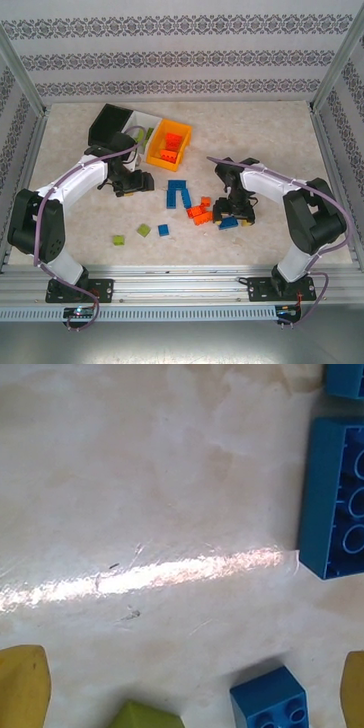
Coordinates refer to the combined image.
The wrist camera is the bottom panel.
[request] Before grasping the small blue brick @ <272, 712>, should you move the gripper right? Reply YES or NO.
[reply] YES
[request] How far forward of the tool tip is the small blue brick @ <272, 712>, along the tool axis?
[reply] It's 7.4 centimeters.
